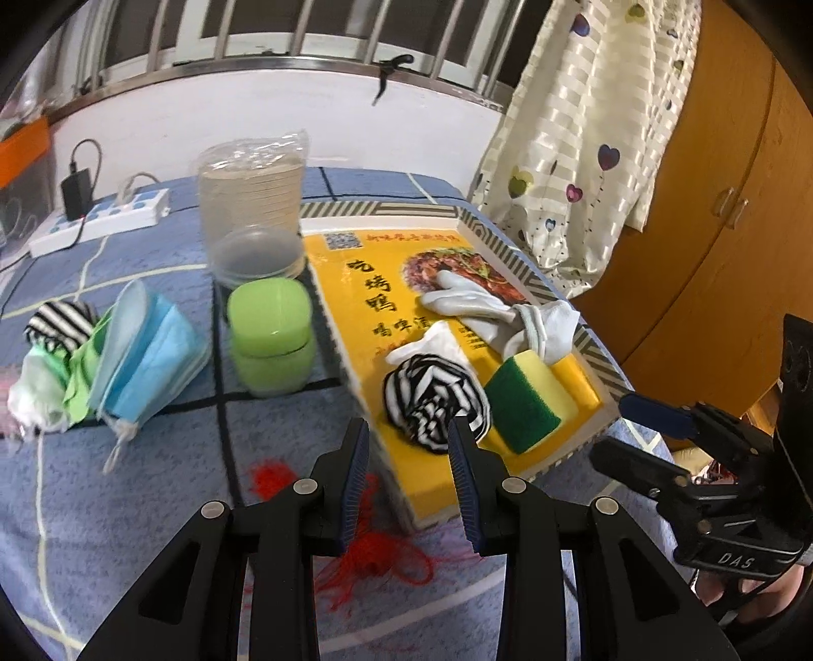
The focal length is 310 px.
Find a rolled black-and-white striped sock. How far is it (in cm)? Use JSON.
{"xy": [432, 402], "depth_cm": 17.9}
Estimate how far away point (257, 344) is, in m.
0.153
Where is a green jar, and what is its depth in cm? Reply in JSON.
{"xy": [270, 336], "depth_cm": 15.4}
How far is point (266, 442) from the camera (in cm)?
16.7
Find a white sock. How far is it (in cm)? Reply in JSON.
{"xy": [488, 310], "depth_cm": 25.1}
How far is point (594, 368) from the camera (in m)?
0.262
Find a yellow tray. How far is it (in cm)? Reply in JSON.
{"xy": [605, 407], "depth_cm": 24.9}
